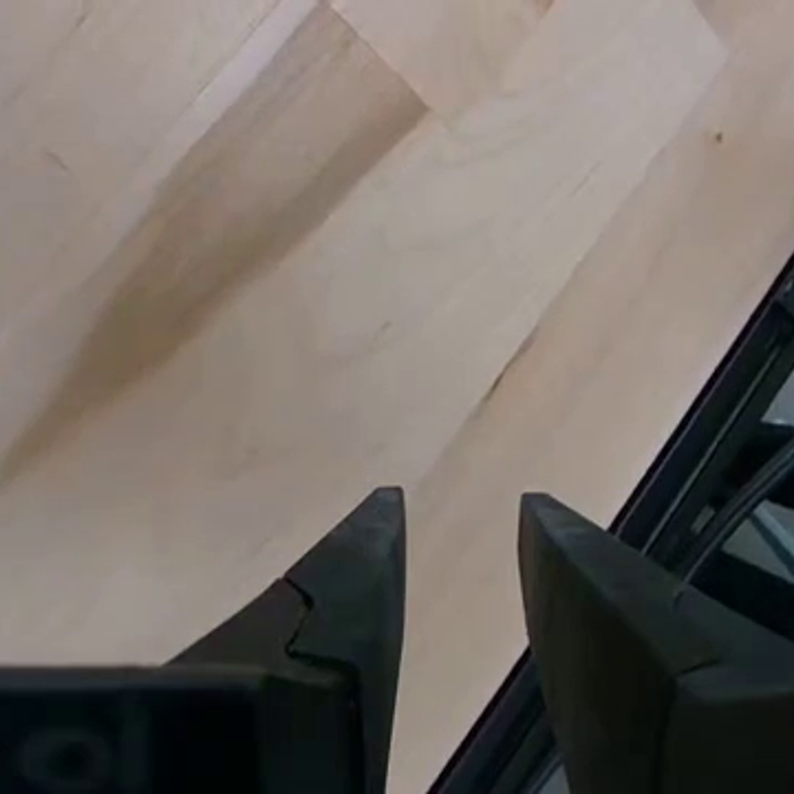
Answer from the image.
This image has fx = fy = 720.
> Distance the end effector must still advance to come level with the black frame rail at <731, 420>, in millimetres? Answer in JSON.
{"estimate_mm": 83}
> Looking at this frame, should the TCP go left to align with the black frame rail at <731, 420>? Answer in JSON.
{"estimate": false}
